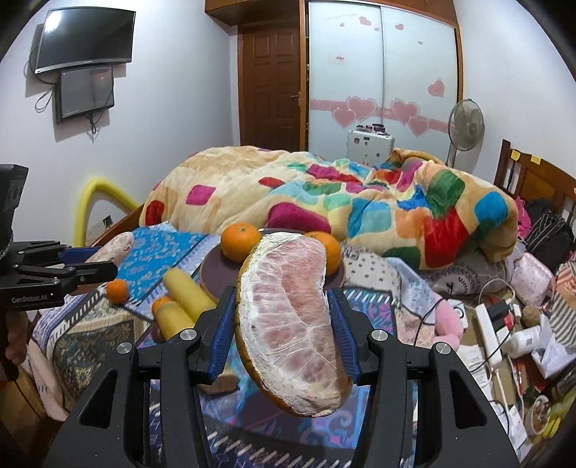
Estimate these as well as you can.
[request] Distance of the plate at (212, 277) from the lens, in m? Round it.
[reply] The plate at (212, 277) sits 0.28m from the camera.
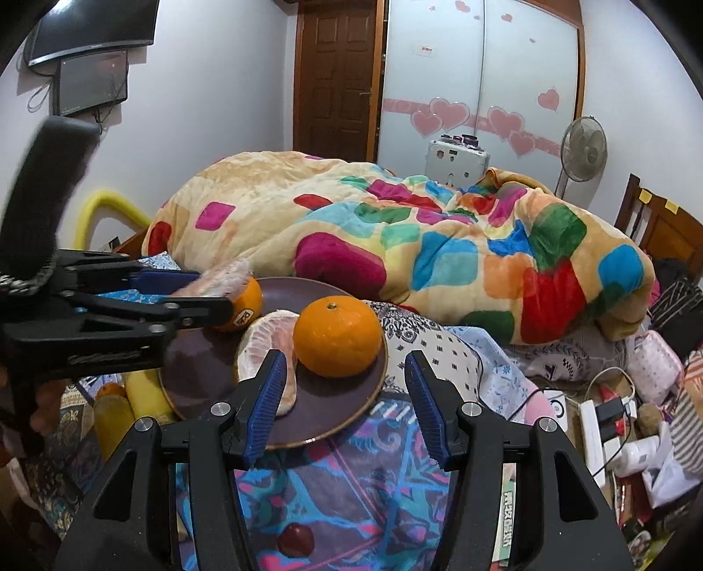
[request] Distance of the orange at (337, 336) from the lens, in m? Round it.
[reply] The orange at (337, 336) sits 0.18m from the camera.
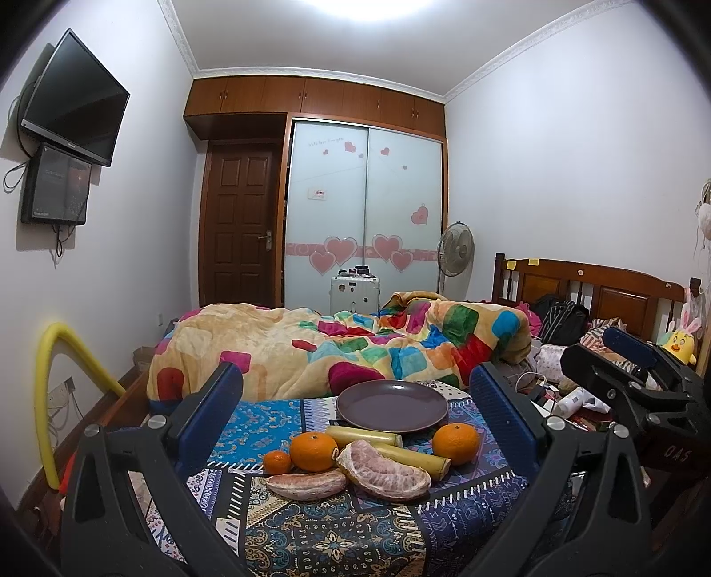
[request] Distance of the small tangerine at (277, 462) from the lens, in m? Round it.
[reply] The small tangerine at (277, 462) sits 0.28m from the camera.
